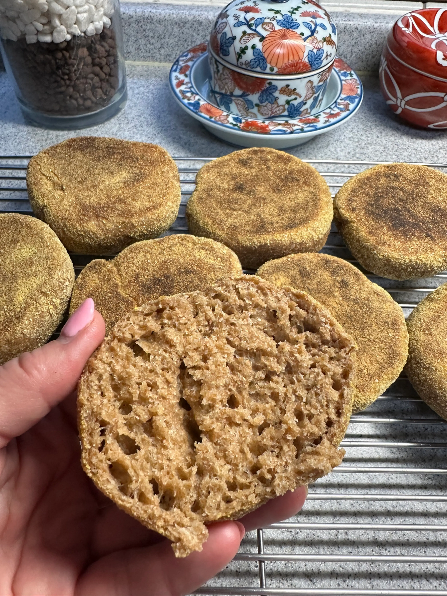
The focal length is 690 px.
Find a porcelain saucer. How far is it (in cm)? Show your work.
Pixel: (264, 129)
Edges: (174, 95), (351, 115)
Size in pixels = √((351 − 174)² + (115 − 95)²) = 178 px
Actual size ≈ 11.4 cm
Depth = focal length × actual size ÷ size in pixels = 690 × 11.4 ÷ 178 = 44.2 cm
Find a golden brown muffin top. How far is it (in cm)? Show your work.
Pixel: (153, 273)
Edges: (72, 296), (233, 252)
Size in pixels = √((233 − 72)² + (296 − 252)²) = 167 px
Actual size ≈ 8.2 cm
Depth = focal length × actual size ÷ size in pixels = 690 × 8.2 ÷ 167 = 33.9 cm
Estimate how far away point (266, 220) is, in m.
0.363
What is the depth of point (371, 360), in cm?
32.0
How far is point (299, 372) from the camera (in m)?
0.265
